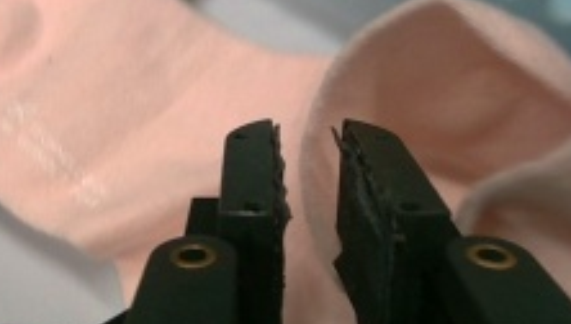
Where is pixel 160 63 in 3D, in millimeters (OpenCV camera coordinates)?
(-37, -29, 160)

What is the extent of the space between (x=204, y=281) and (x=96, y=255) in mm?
76

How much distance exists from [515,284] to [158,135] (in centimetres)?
10.8

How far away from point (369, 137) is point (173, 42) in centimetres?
9.2

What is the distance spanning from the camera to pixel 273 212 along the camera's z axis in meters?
0.075

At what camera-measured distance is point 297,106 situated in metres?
0.152

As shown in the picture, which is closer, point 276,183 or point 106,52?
point 276,183

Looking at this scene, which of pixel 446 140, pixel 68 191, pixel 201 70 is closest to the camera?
pixel 446 140

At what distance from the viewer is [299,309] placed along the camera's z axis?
0.103 metres

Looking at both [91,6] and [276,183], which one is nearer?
[276,183]

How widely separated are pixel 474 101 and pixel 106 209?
85mm

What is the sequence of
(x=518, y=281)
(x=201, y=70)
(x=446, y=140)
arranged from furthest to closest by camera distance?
(x=201, y=70) > (x=446, y=140) > (x=518, y=281)

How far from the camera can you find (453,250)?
69mm

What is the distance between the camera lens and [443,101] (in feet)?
0.347

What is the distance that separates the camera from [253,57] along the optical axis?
0.163 m

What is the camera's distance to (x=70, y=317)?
130 millimetres

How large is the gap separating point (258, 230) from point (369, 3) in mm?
115

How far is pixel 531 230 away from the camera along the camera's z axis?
9.9 centimetres

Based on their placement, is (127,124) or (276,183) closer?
(276,183)

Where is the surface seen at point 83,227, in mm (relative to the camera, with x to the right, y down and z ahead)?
(-48, 16, 132)

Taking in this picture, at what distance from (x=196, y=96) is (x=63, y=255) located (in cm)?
5.5

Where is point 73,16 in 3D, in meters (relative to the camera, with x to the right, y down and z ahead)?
(-0.065, -0.044, 0.164)

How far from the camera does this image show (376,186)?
0.079 m
